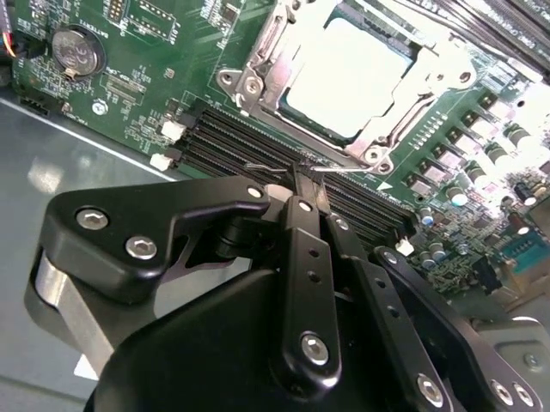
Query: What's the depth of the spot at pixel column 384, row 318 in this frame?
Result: approx. 80 mm
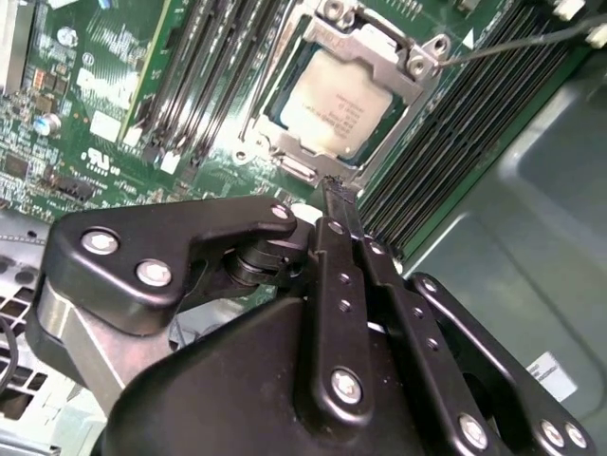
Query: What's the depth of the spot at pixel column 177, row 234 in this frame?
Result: approx. 84 mm
